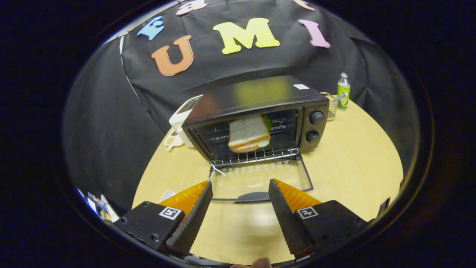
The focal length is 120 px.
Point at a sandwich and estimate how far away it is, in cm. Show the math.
Pixel: (250, 137)
Opposite edges: (229, 138), (268, 129)
Span in pixels = sqrt((268 - 229)^2 + (138 - 129)^2) = 40 px
Physical span: about 10.2 cm
Depth = focal length * physical span / span in pixels = 120 * 10.2 / 40 = 30.6 cm
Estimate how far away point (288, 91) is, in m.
0.253
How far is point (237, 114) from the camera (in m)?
0.227
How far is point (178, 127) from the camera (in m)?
0.391
